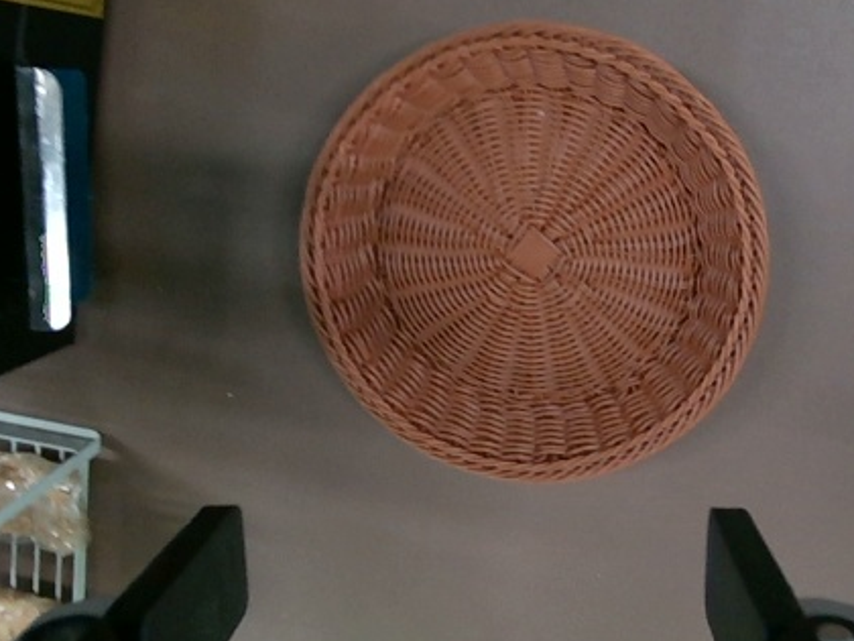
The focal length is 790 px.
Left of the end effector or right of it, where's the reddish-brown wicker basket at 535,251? Right
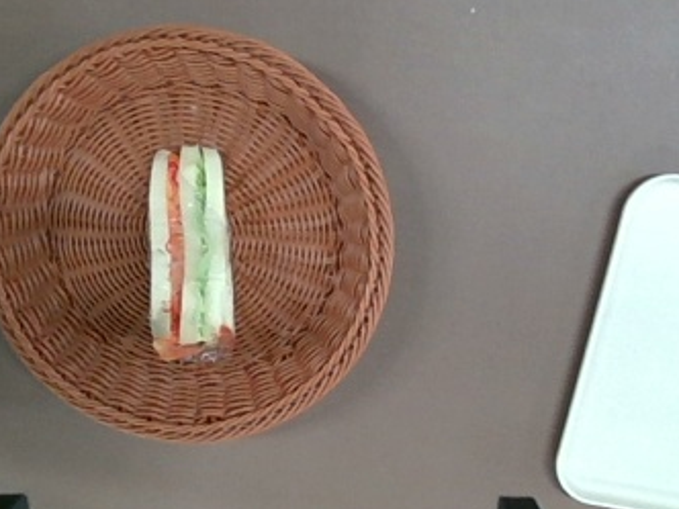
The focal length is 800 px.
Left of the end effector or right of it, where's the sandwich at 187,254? Left
